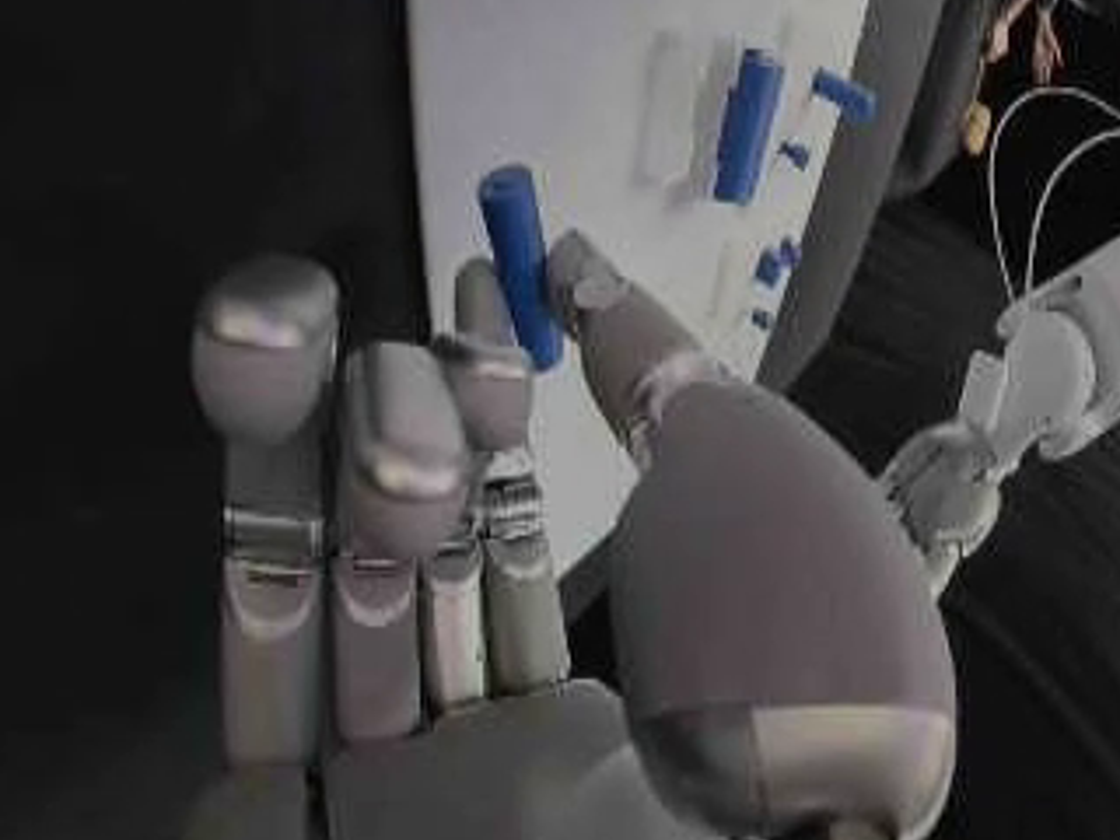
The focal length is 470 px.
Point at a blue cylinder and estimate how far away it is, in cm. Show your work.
Pixel: (743, 145)
Endpoints: (729, 201), (764, 52)
Apparent size = sqrt((764 - 729)**2 + (201 - 52)**2) = 153 px
Real size ~ 6.3 cm
Depth = focal length * real size / apparent size = 470 * 6.3 / 153 = 19.4 cm
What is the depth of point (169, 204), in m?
0.091
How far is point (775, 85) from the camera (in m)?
0.189
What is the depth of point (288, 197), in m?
0.114
